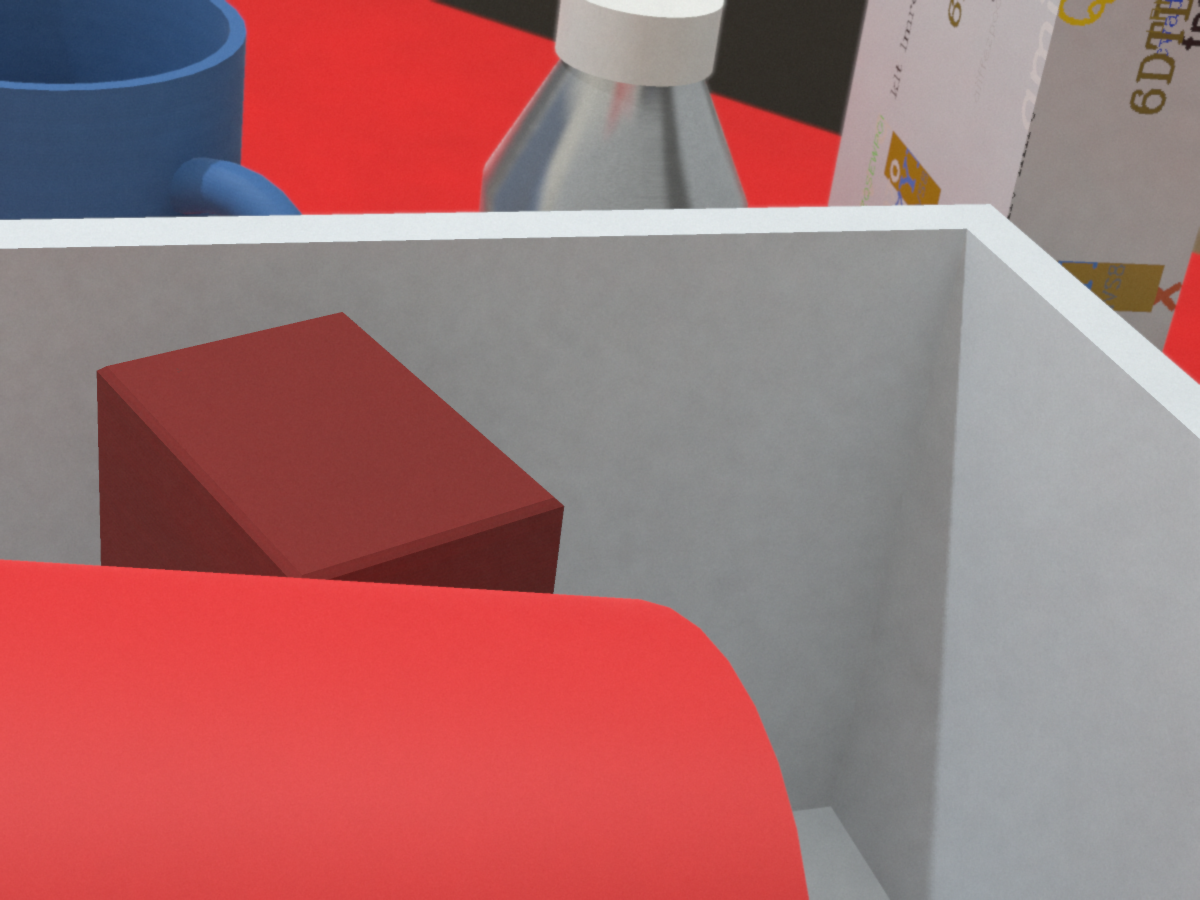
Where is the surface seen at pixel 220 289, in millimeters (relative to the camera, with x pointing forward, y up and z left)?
(283, 22, 53)

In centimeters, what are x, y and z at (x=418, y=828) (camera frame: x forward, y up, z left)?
(14.9, -2.8, 1.3)

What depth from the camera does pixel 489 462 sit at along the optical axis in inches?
9.21

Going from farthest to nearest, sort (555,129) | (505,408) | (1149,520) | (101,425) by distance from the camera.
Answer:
(555,129), (505,408), (1149,520), (101,425)

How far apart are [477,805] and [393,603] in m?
0.024

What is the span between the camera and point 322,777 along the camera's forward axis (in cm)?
14.9

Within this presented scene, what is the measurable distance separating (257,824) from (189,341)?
151mm

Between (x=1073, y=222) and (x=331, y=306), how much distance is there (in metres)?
0.144

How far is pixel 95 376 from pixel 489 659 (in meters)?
0.136

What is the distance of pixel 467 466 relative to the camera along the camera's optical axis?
0.763 feet

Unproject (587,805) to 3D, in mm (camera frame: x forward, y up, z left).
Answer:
(157, -27, 1)

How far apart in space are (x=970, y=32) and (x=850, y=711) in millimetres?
127

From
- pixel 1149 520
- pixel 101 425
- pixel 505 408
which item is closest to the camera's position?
pixel 101 425

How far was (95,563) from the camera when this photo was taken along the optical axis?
0.981 ft

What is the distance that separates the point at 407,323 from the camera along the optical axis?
295mm

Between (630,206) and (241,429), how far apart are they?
15.2cm

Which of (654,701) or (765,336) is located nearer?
(654,701)

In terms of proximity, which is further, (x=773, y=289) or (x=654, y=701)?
(x=773, y=289)

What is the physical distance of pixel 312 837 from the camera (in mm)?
146

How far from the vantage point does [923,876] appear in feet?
1.129

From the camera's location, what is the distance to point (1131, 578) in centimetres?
28.2

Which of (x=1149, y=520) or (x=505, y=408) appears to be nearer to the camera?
(x=1149, y=520)

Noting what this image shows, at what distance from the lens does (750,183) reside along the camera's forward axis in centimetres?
64.8
